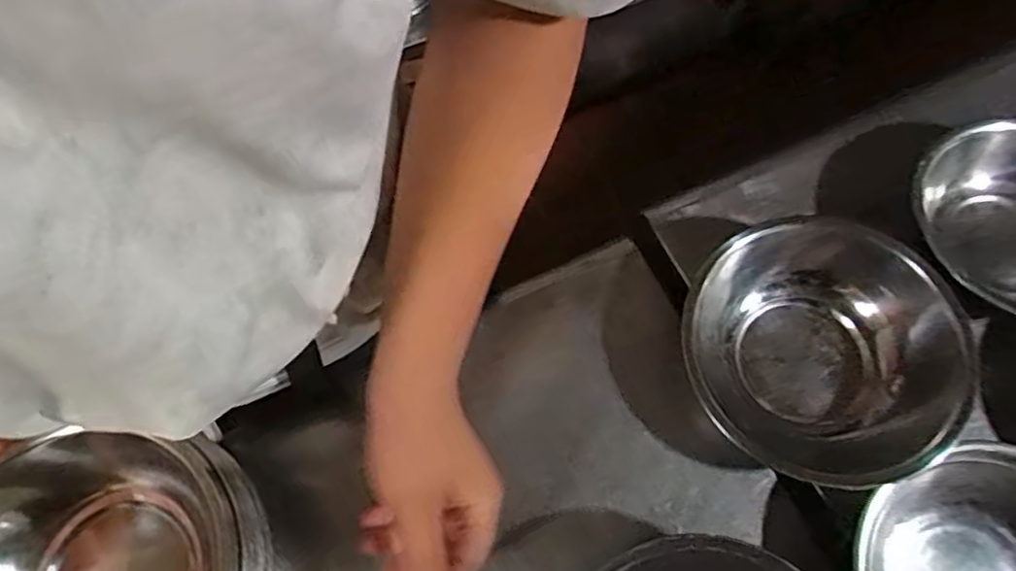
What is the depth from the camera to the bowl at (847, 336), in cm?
47.2
